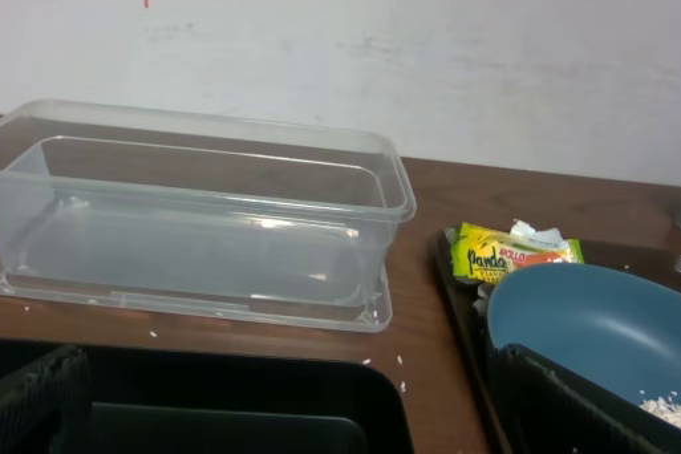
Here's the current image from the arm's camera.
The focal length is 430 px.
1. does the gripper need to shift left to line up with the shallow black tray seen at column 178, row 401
Yep.
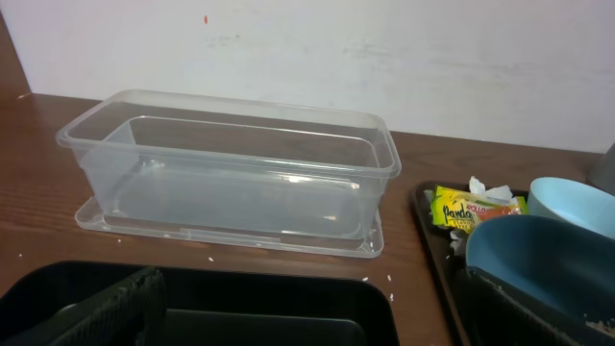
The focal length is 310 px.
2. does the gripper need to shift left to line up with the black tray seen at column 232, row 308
Yep.
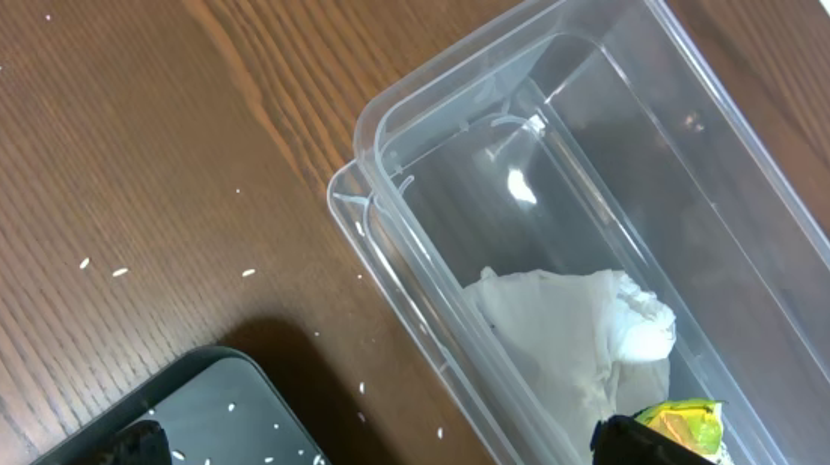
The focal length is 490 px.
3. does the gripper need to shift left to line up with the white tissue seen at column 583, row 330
Nope.
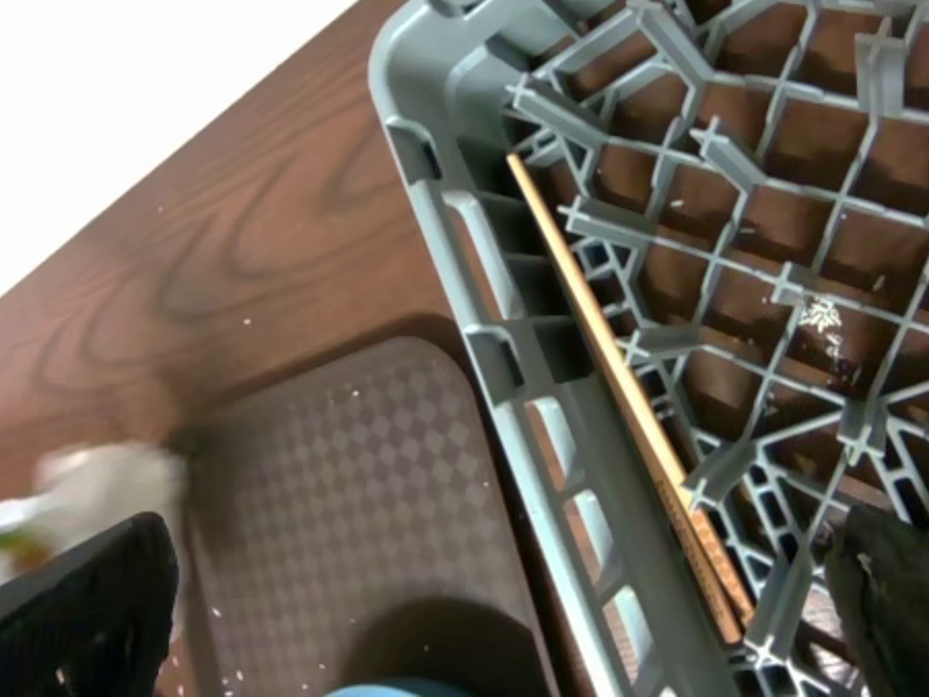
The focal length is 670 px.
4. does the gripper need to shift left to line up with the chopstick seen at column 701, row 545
Nope.
